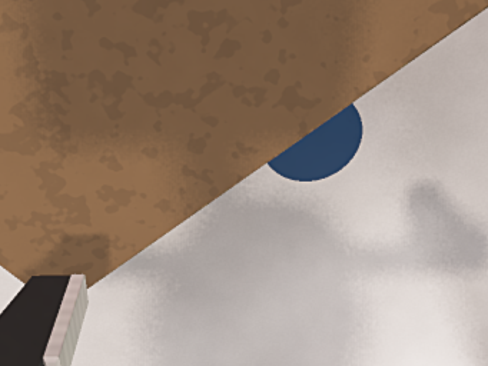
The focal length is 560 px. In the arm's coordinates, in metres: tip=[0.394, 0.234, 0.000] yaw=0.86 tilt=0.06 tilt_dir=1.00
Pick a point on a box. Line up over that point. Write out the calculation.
Box: at (152, 33)
Where the gripper would land: (275, 121)
Gap right in the picture ≈ -0.029 m
Gap up in the picture ≈ 0.037 m
Picture right, in the arm's axes = (cos(yaw), sin(yaw)) = (cos(0.86), sin(0.86)) = (0.652, 0.758)
Picture up, in the arm's axes = (-sin(yaw), cos(yaw)) = (-0.758, 0.652)
Move = gap right × picture right + gap up × picture up = -0.029 × (0.652, 0.758) + 0.037 × (-0.758, 0.652) = (-0.047, 0.002) m
Goal = tip + move = (0.394, 0.234) + (-0.047, 0.002) = (0.347, 0.236) m
Length of the move = √((-0.047)² + 0.002²) = 0.047 m
Lined up before the move (within 0.02 m)? 0.047 ≥ 0.02, so no
